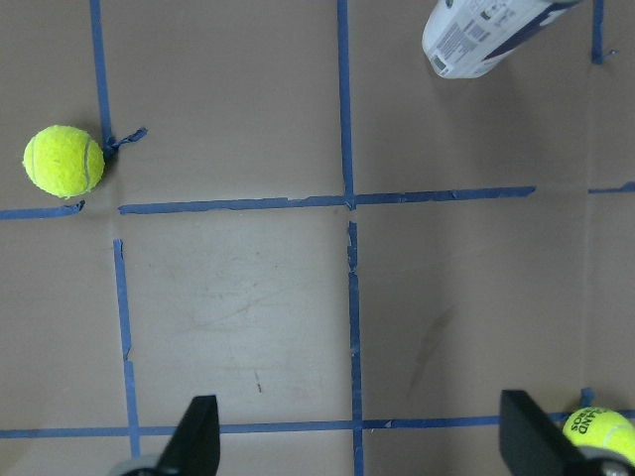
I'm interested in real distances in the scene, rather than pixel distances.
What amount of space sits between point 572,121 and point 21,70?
1.788 feet

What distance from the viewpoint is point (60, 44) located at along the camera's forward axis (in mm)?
448

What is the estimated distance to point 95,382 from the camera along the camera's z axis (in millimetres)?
493

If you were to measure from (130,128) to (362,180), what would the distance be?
237mm

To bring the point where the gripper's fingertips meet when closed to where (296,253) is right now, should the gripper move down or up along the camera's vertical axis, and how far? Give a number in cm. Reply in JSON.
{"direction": "up", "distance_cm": 4.2}

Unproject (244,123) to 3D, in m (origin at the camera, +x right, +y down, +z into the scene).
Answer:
(-0.076, -0.113, 0.454)

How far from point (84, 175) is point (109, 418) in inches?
10.50

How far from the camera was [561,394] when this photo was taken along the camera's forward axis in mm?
482

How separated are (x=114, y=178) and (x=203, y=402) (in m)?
0.385

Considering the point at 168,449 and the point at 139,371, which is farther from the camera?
the point at 139,371

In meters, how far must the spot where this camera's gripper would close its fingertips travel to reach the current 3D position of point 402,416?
0.362

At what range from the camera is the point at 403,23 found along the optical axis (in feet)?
1.441

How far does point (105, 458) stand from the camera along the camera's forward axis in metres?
0.504

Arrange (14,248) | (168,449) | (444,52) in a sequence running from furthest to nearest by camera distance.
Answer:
(14,248) → (444,52) → (168,449)

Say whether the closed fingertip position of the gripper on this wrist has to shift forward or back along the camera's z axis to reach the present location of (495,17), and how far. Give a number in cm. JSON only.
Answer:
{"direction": "forward", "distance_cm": 12.9}

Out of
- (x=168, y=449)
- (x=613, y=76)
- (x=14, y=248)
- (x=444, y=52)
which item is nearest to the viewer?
(x=168, y=449)

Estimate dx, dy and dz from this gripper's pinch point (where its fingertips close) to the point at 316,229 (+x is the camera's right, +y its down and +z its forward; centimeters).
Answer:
(-1.8, -6.6, 30.6)

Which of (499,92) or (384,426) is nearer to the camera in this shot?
(499,92)

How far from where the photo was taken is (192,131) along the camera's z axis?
1.497 ft

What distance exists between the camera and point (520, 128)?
17.68 inches

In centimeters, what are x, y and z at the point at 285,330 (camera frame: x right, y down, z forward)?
(-3.8, 9.8, 48.1)

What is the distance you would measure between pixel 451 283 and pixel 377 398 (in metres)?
0.146

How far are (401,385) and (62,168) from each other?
39.1 cm

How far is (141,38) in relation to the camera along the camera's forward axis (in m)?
0.445

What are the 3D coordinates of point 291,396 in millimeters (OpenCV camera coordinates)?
(-33, 170, 490)

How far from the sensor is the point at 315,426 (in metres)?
0.493
